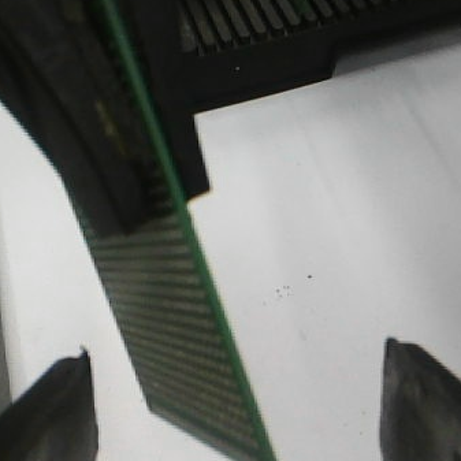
Query: Sighting down the gripper, is the green perforated circuit board seen at <156, 279> within 1 centimeter of that line?
Result: no
Query: How much farther forward along the gripper's axis is the green perforated circuit board seen at <156, 279> than the fingertips in centimeters?
Result: around 1.6 centimeters
